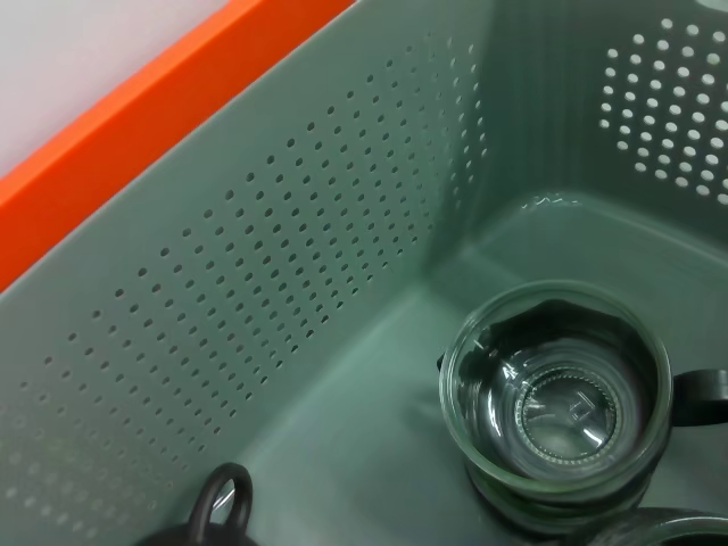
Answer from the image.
what depth is point x=625, y=315 at
Measure in inches.
Answer:
9.4 inches
What's the z-distance of point x=288, y=334 from the camera? Measure in inches.
Answer:
12.4 inches
Checking: how far is point x=685, y=504 from my camera right now? Measure in inches.
Answer:
11.0 inches
Which is closer: point x=94, y=437, point x=89, y=91?
Answer:
point x=89, y=91
